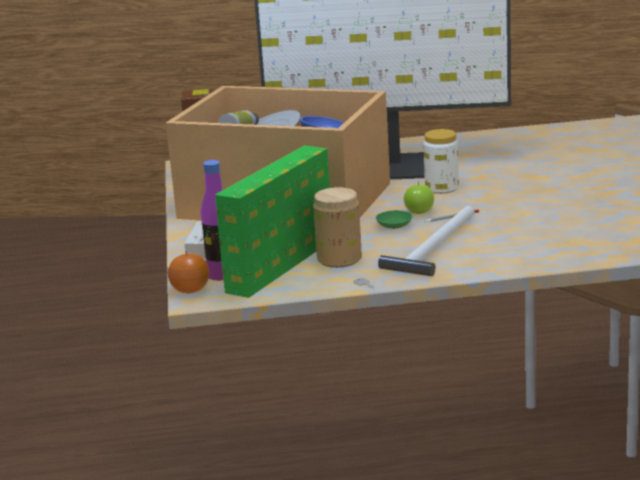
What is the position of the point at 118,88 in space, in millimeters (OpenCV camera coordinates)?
(-851, -640, 5377)

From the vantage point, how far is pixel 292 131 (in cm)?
262.7

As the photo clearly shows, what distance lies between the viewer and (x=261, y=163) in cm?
268.0

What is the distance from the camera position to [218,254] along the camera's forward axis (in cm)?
244.7

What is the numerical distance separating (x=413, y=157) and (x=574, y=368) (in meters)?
1.274

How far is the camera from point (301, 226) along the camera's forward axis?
8.229 feet

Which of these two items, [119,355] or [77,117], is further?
[77,117]

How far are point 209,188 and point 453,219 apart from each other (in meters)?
0.530

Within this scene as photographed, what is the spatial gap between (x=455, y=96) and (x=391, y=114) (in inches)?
6.12

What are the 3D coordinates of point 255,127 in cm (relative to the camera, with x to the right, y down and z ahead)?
(-13.4, -23.4, 265.3)

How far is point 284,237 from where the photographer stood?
245.9 cm

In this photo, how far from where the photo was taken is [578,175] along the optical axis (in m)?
2.900

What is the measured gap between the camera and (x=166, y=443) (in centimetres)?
375.4

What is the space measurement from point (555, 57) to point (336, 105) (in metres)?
2.432

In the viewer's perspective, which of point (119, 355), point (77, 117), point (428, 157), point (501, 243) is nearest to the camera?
point (501, 243)

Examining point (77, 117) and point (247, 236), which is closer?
point (247, 236)

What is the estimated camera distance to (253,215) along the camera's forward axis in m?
2.355
